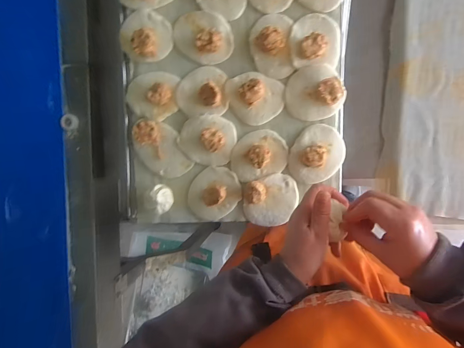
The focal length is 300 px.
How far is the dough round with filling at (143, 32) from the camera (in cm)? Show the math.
Opposite edges: (119, 35), (172, 35)
Physical size ≈ 9.3 cm
Apparent size = 172 − 119 = 53 px
Depth = focal length × physical size / apparent size = 300 × 9.3 / 53 = 52.6 cm
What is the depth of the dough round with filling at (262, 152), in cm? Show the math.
Opposite edges: (230, 155), (288, 155)
Physical size ≈ 10.0 cm
Apparent size = 288 − 230 = 58 px
Depth = focal length × physical size / apparent size = 300 × 10.0 / 58 = 51.7 cm
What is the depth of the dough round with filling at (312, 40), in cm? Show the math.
Opposite edges: (315, 13), (315, 64)
Physical size ≈ 8.5 cm
Apparent size = 64 − 13 = 51 px
Depth = focal length × physical size / apparent size = 300 × 8.5 / 51 = 50.0 cm
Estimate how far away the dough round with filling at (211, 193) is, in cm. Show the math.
Opposite edges: (213, 166), (213, 221)
Physical size ≈ 9.9 cm
Apparent size = 221 − 166 = 55 px
Depth = focal length × physical size / apparent size = 300 × 9.9 / 55 = 54.0 cm
